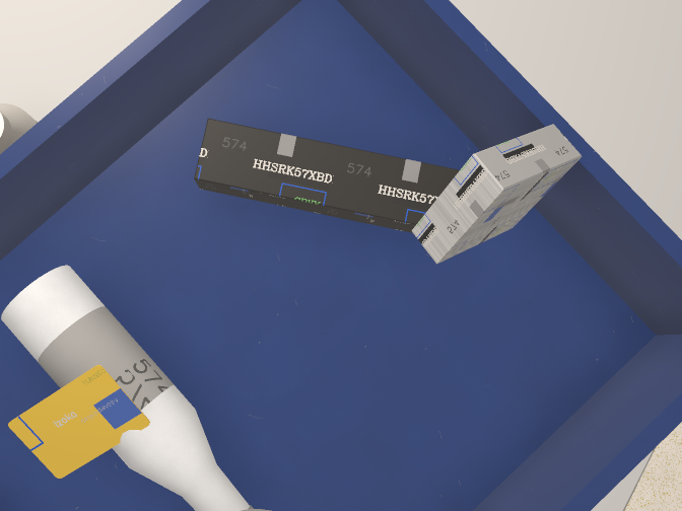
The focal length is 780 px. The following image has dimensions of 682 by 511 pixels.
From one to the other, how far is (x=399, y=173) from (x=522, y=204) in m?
0.10

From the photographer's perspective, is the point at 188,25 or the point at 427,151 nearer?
the point at 188,25

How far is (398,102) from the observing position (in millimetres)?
616

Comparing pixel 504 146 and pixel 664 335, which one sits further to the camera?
pixel 664 335

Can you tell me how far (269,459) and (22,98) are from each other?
0.34 meters

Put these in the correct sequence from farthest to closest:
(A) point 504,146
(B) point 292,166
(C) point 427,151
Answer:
1. (C) point 427,151
2. (B) point 292,166
3. (A) point 504,146

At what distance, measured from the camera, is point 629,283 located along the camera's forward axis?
574 mm

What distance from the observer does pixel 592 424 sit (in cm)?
55.0

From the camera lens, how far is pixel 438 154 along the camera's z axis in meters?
0.61

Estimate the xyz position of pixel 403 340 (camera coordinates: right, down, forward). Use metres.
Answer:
(0.047, 0.064, 0.595)

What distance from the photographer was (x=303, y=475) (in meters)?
0.58

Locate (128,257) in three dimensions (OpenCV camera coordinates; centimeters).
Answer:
(-16.2, 0.1, 59.0)

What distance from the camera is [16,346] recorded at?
577mm

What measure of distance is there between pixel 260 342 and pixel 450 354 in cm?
14.3

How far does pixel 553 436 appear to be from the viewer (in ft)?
1.93

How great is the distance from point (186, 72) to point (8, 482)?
1.076 ft

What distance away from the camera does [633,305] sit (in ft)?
1.96

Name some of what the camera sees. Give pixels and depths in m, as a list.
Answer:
- box [318, 175]: 0.567 m
- card [78, 422]: 0.517 m
